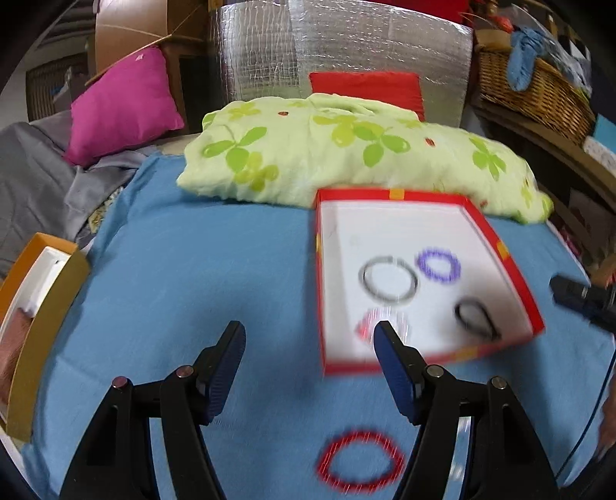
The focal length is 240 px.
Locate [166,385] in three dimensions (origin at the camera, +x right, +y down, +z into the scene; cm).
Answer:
(-4.9, 4.2, 6.4)

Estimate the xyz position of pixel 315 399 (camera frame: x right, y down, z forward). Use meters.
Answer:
(0.007, 0.111, 0.173)

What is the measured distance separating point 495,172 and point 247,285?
0.453 metres

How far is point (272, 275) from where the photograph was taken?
269 millimetres

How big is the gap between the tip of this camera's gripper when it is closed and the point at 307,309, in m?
0.107

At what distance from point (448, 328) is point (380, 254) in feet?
0.399

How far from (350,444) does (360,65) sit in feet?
3.351

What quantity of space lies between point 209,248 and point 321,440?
0.887 ft

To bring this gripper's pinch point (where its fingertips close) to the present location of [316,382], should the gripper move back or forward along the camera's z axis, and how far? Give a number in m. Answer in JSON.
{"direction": "forward", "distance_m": 0.053}

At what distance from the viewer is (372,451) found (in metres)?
0.138

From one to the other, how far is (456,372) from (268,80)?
100.9cm

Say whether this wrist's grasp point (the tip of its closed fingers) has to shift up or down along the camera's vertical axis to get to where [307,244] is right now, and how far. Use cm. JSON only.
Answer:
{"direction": "up", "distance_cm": 6.1}

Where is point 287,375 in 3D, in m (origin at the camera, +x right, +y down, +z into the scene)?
(-0.017, 0.096, 0.188)

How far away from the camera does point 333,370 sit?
0.172 meters

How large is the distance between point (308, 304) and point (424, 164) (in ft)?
0.894

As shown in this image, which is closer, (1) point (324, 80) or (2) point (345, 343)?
(2) point (345, 343)

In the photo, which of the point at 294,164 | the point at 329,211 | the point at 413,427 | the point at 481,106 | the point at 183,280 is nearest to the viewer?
the point at 413,427

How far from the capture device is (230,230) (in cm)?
33.3

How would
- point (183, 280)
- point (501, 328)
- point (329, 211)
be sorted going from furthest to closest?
point (329, 211)
point (183, 280)
point (501, 328)

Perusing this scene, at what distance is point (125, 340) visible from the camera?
202mm

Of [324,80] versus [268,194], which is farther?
[324,80]

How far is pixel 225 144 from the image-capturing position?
329 millimetres

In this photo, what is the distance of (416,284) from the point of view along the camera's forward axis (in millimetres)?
246

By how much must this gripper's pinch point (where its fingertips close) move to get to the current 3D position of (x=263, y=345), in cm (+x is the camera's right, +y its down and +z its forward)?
(-4.0, 4.1, 7.8)

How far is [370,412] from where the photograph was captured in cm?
16.3

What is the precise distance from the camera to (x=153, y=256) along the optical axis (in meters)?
0.299
